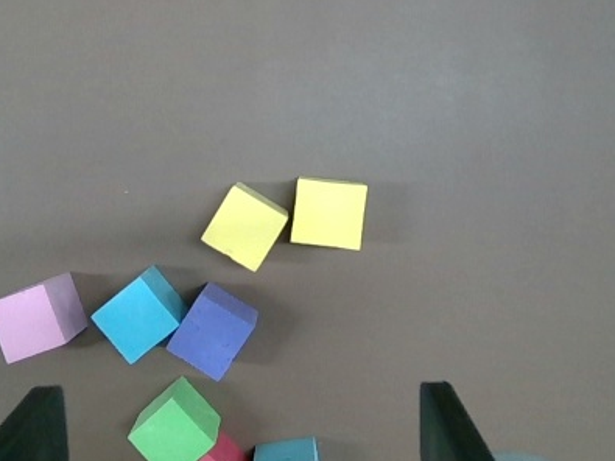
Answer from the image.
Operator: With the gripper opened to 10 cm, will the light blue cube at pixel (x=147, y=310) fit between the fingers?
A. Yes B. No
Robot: A
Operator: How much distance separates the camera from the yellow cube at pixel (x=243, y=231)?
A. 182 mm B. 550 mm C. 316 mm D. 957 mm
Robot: B
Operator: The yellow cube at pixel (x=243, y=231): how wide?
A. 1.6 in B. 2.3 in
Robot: B
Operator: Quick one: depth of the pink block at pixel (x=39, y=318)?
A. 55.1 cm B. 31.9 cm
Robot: A
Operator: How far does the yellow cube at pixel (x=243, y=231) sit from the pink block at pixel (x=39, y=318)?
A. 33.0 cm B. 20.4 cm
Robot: B
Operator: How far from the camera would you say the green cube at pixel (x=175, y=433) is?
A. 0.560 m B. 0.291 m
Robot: A
